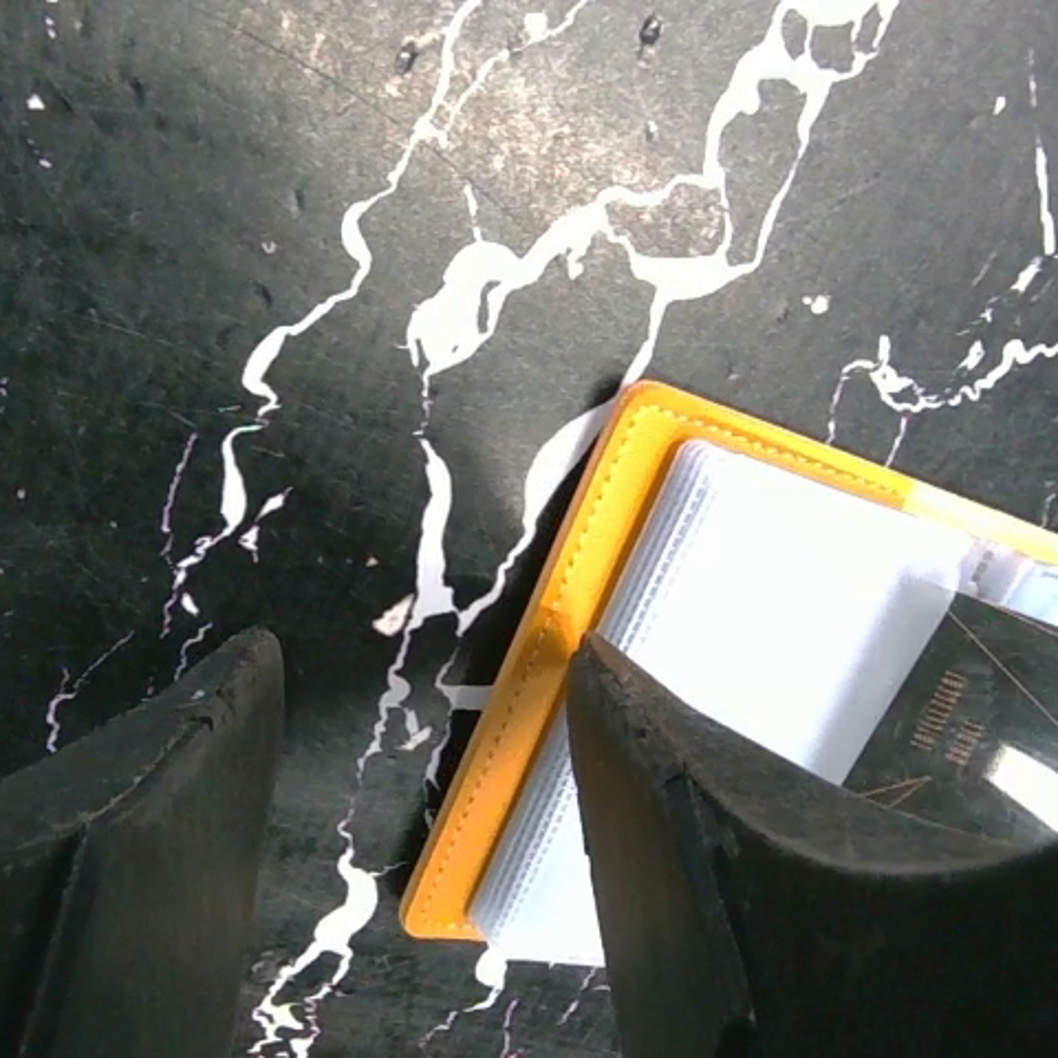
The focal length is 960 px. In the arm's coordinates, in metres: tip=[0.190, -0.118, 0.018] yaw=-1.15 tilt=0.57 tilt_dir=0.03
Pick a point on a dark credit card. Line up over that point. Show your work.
Dark credit card: at (1039, 719)
Where the gripper would land: (411, 635)
Gap right in the image ≈ 0.118 m
Gap up in the image ≈ -0.025 m
Image right, in the arm's axes = (cos(yaw), sin(yaw)) = (cos(-1.15), sin(-1.15)) = (0.408, -0.913)
Image up, in the arm's axes = (-sin(yaw), cos(yaw)) = (0.913, 0.408)
Move = gap right * image right + gap up * image up = 0.118 * (0.408, -0.913) + (-0.025) * (0.913, 0.408) = (0.025, -0.118) m
Goal = tip + move = (0.190, -0.118) + (0.025, -0.118) = (0.215, -0.236) m
Length of the move = sqrt(0.025^2 + (-0.118)^2) = 0.121 m
Lined up already (within 0.02 m)? 0.121 >= 0.02, so no
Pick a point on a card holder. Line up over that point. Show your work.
Card holder: at (571, 578)
Where the gripper would land: (411, 635)
Gap right in the image ≈ 0.026 m
Gap up in the image ≈ 0.008 m
Image right, in the arm's axes = (cos(yaw), sin(yaw)) = (cos(-1.15), sin(-1.15)) = (0.408, -0.913)
Image up, in the arm's axes = (-sin(yaw), cos(yaw)) = (0.913, 0.408)
Move = gap right * image right + gap up * image up = 0.026 * (0.408, -0.913) + 0.008 * (0.913, 0.408) = (0.018, -0.020) m
Goal = tip + move = (0.190, -0.118) + (0.018, -0.020) = (0.208, -0.138) m
Length of the move = sqrt(0.018^2 + (-0.020)^2) = 0.027 m
Lined up already (within 0.02 m)? 0.027 >= 0.02, so no
